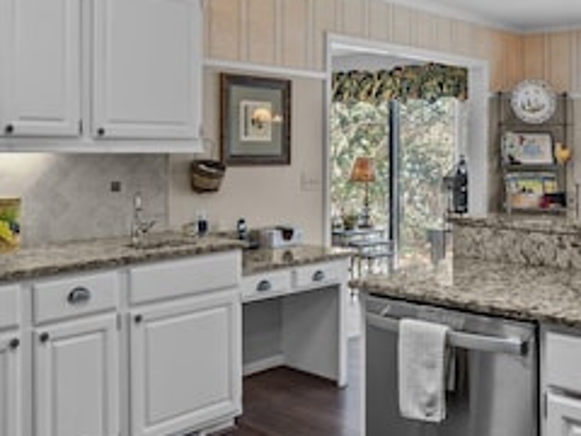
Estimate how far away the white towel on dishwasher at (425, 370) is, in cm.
216.6
